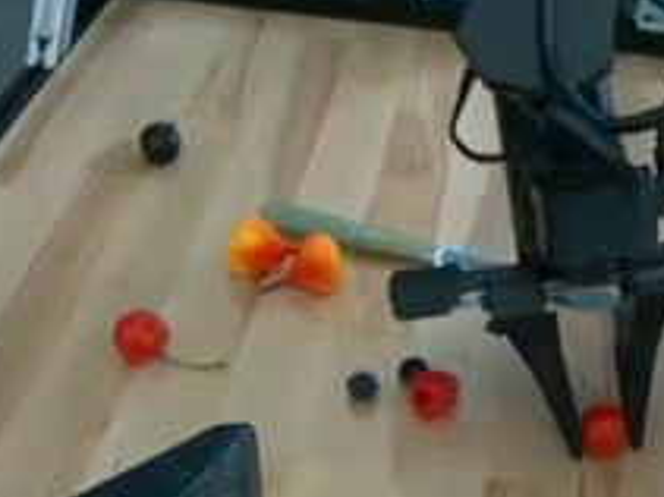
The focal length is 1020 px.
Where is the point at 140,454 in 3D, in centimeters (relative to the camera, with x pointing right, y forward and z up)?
(-8.4, 48.2, -9.4)

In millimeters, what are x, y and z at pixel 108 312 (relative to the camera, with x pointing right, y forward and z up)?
(-110, 553, -34)

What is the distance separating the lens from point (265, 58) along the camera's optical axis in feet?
2.443

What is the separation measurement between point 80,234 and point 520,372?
0.846 ft

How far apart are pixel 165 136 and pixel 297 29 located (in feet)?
0.595

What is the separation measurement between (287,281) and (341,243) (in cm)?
4.1

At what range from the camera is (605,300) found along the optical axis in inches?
18.70

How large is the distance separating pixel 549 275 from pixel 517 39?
11.8 cm

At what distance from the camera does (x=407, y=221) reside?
60.5cm

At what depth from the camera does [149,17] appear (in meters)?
0.787

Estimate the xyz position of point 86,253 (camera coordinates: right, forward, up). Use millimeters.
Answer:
(-128, 588, -4)

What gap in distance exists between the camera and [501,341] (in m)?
0.529

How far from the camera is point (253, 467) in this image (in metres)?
0.108

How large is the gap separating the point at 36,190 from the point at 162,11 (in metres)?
0.219

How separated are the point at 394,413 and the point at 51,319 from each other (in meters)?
0.183

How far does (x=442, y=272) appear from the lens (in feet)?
1.508

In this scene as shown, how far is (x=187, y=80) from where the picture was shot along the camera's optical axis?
723 mm

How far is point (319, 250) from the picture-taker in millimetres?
553
